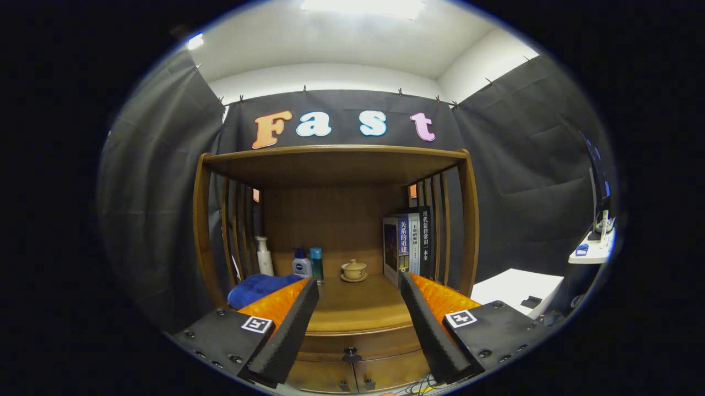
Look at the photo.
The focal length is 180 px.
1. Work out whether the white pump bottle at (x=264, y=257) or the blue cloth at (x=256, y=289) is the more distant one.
The white pump bottle
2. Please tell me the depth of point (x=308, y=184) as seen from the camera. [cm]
Roughly 56.7 centimetres
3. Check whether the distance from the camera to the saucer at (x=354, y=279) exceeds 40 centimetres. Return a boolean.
True
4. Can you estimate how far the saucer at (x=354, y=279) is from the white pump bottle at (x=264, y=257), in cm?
Roughly 30.5 centimetres
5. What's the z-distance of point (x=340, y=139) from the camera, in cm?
Roughly 104.8 centimetres
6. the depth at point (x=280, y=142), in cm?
Roughly 100.2 centimetres
